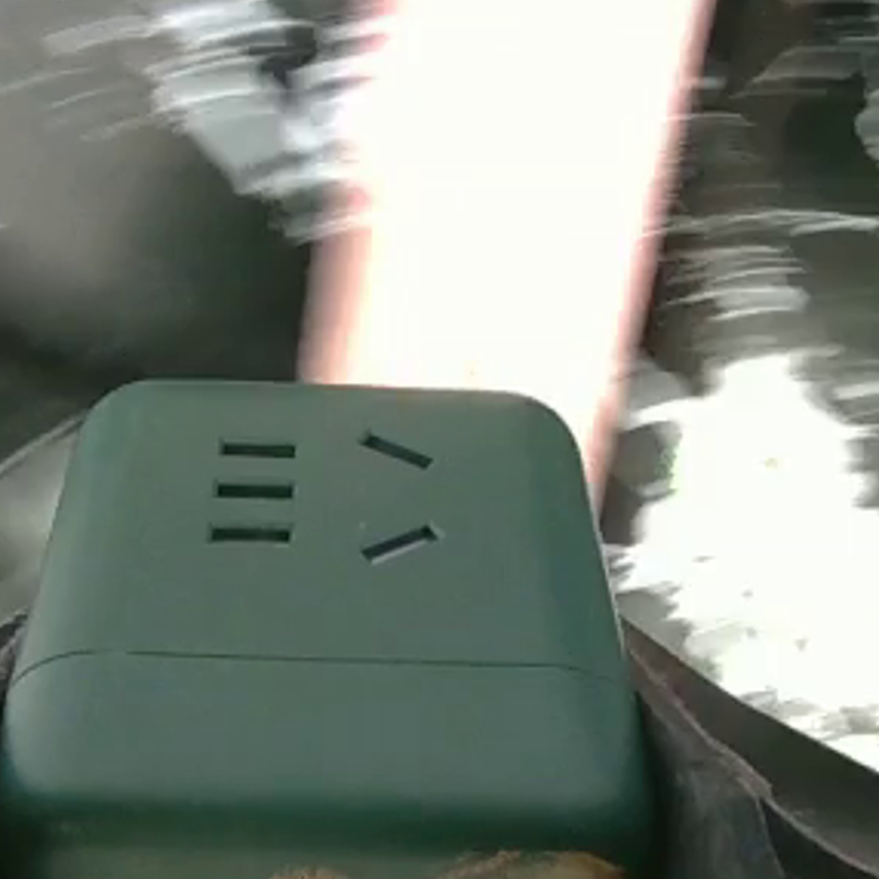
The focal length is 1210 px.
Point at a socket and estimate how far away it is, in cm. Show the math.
Location: (327, 772)
Opposite edges: (5, 731), (644, 747)
Size in pixels = sqrt((644 - 5)^2 + (747 - 731)^2) = 639 px
Physical size: about 5.2 cm
Distance = focal length * physical size / size in pixels = 1210 * 5.2 / 639 = 9.8 cm
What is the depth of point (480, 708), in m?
0.10
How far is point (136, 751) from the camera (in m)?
0.10
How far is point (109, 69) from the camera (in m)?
0.32
